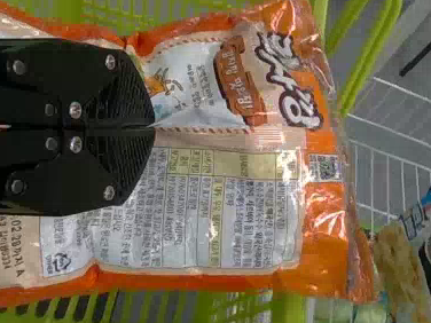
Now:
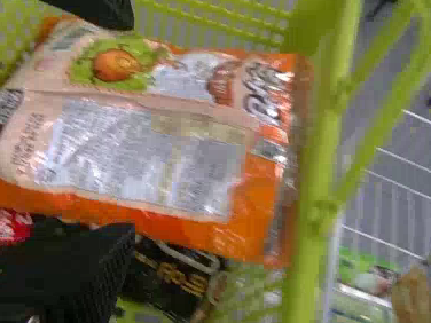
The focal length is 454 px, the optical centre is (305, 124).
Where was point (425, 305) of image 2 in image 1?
[403, 255]
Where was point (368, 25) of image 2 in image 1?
out of view
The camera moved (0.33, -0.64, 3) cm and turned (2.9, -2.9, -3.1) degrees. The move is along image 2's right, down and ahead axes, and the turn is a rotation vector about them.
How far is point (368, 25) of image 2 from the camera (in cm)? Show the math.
Same point in image 1: out of view, so can't triangulate
Depth by eye ≈ 202.9 cm
